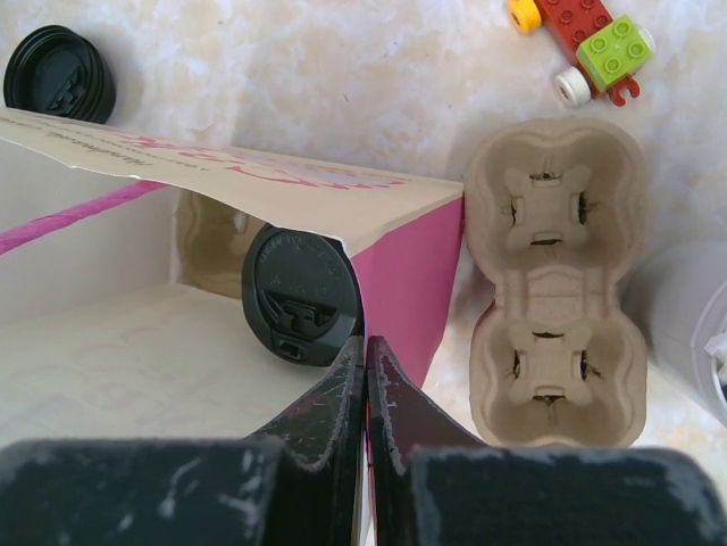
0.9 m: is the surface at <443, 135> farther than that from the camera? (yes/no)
No
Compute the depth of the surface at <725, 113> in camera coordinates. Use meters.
0.332
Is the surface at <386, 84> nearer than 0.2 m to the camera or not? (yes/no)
No
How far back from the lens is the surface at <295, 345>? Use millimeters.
272
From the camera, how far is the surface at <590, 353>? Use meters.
0.327
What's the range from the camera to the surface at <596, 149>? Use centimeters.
29.8
